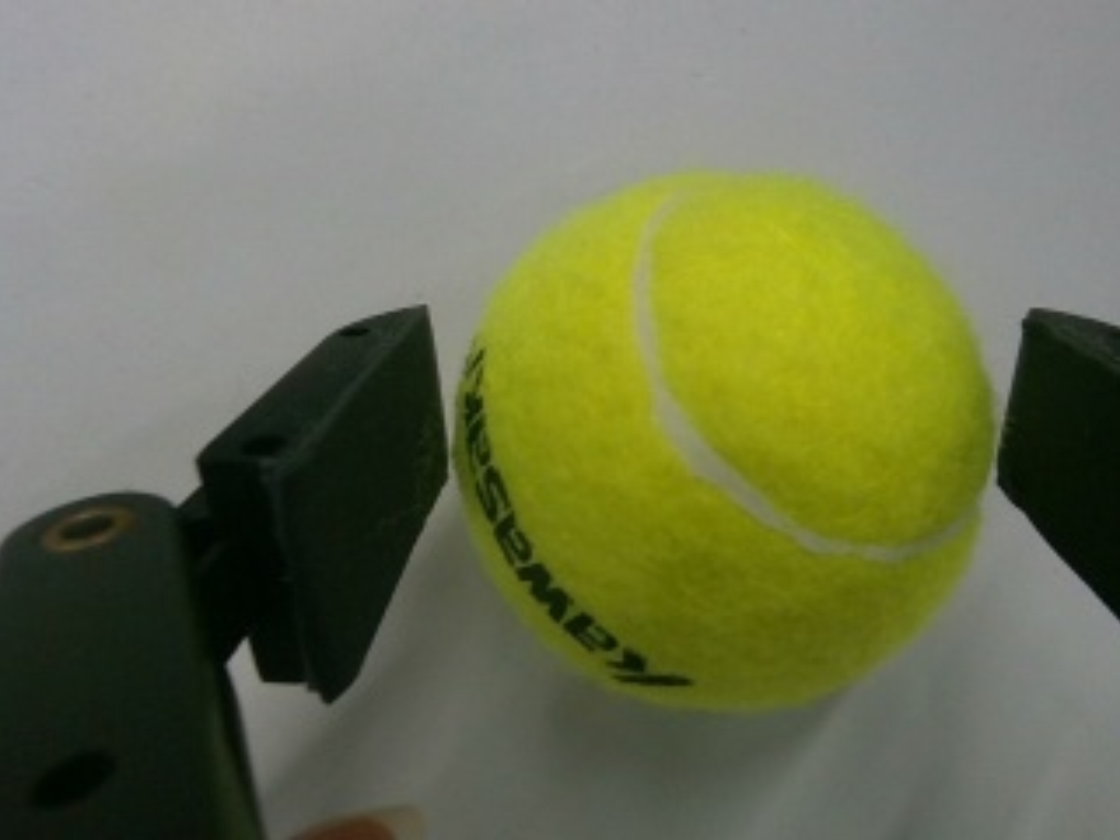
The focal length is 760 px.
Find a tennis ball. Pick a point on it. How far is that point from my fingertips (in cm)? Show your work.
Where the fingertips would meet: pixel (708, 387), depth ≈ 10.8 cm
Tennis ball: pixel (722, 428), depth ≈ 7.0 cm
Ahead = object depth - fingertip depth = 7.0 - 10.8 = -3.8 cm
Right of the fingertips ≈ 0.0 cm
Down from the fingertips ≈ 0.5 cm
Straight-line distance = sqrt(ahead^2 + right^2 + down^2) = sqrt((-3.8)^2 + 0.0^2 + 0.5^2) = 3.8 cm
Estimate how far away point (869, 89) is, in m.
0.178
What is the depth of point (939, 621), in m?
0.131
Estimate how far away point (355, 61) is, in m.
0.150
